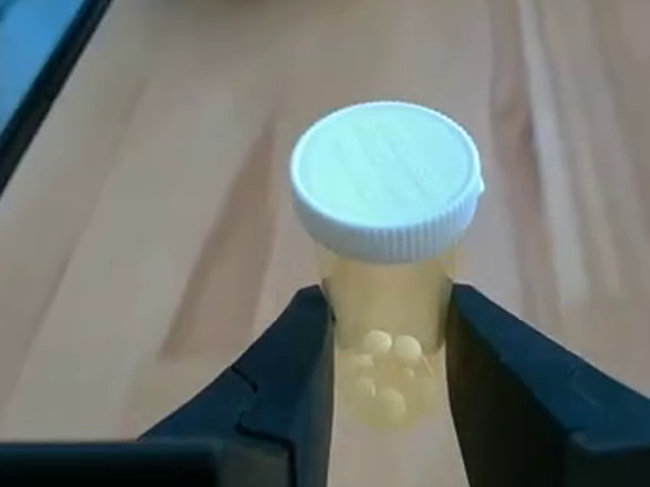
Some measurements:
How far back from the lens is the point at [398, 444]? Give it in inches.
6.6
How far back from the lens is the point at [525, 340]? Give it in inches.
3.3
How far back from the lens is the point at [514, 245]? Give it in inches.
7.7
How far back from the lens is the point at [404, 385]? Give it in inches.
4.3
